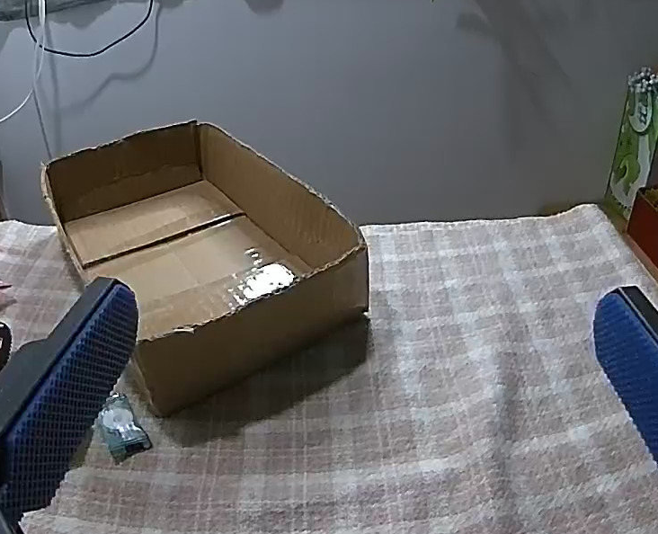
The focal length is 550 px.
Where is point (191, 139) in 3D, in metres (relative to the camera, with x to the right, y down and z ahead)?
(-0.133, -0.119, 0.513)

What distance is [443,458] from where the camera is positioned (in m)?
0.288

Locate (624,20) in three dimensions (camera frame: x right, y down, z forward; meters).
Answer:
(0.490, -0.383, 0.750)

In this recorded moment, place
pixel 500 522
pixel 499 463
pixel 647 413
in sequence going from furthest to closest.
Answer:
pixel 499 463
pixel 500 522
pixel 647 413

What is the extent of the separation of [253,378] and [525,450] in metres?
0.167

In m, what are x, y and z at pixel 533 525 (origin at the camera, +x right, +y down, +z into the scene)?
(0.098, 0.137, 0.246)

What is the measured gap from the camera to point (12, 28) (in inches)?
28.16

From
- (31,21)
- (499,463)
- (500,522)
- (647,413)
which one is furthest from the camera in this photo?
(31,21)

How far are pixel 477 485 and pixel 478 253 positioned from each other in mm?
220

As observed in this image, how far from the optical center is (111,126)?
825 millimetres

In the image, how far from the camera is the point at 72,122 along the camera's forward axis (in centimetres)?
81.8

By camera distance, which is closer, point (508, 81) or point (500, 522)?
point (500, 522)

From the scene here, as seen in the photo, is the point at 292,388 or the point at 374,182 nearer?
the point at 292,388

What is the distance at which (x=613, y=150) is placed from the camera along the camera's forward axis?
2.949 feet

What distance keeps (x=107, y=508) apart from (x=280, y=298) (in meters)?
0.155

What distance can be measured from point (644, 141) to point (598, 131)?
0.310ft

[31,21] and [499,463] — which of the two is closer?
[499,463]

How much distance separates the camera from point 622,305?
0.327 ft

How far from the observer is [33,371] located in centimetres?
8.3

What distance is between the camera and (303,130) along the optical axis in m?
0.839

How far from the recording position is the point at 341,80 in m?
0.795

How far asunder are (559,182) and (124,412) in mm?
852

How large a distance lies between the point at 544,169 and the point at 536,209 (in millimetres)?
82
